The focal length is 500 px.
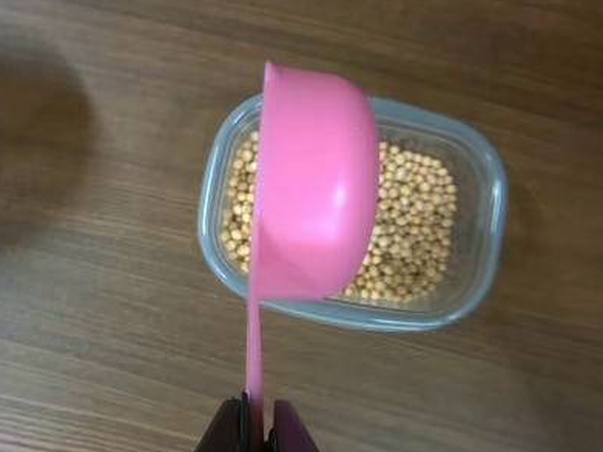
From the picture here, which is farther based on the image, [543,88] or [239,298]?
[543,88]

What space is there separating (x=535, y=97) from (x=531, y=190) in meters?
0.07

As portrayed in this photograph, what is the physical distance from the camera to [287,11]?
351 mm

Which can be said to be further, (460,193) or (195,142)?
(195,142)

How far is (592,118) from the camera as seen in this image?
1.195 feet

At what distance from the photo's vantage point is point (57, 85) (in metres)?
0.33

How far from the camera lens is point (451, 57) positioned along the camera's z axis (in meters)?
0.36

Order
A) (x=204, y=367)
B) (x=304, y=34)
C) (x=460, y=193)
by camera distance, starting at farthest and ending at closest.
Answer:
(x=304, y=34)
(x=204, y=367)
(x=460, y=193)

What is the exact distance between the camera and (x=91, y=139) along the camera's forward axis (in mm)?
332

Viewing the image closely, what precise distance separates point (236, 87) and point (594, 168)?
25.2 centimetres

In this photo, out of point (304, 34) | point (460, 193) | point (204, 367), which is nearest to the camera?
point (460, 193)

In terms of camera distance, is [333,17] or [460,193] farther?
[333,17]

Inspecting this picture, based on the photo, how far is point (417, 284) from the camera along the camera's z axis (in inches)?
11.93

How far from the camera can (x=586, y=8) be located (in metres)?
0.37

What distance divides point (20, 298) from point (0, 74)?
155mm

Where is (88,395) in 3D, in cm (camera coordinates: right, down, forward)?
(-14.2, 11.3, 31.9)

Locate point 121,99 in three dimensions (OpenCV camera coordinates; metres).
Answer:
(-0.124, -0.087, 0.335)

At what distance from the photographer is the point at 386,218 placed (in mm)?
305

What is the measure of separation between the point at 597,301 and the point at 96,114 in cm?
36.5

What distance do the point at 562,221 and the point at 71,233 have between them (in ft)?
1.10

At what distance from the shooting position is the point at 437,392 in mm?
340

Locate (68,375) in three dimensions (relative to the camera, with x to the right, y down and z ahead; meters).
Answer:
(-0.156, 0.100, 0.319)

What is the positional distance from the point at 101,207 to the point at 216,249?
114mm
